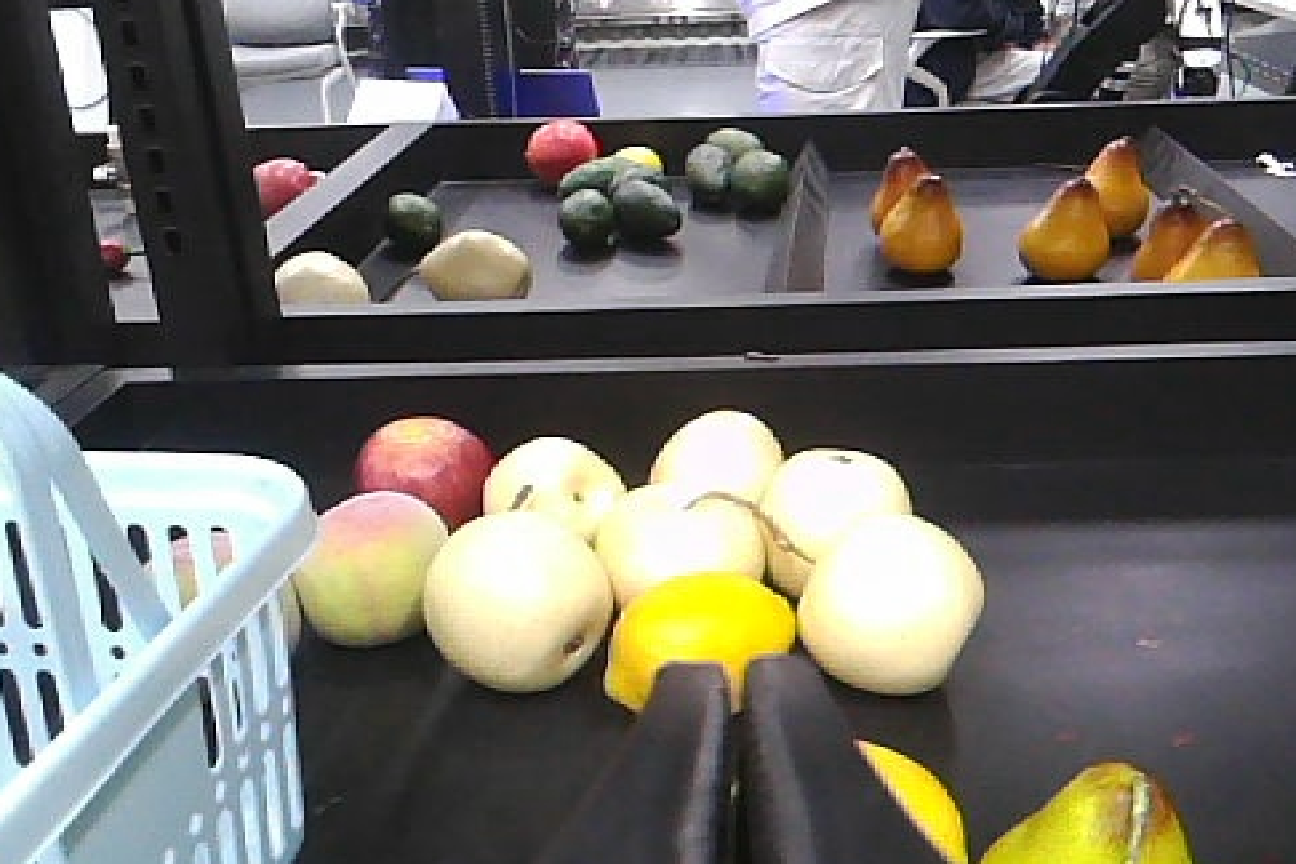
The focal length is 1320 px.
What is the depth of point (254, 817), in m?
0.47
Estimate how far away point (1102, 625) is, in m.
0.66
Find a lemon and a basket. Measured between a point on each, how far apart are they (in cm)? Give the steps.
Lemon: pixel (721, 617), depth ≈ 57.7 cm
Basket: pixel (94, 796), depth ≈ 36.7 cm
Gap in the image plane ≈ 17.2 cm
Depth gap = 57.7 - 36.7 = 21.0 cm
Distance = √(gap in the image plane² + depth gap²) = √(17.2² + 21.0²) = 27.1 cm
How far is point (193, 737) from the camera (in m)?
0.42
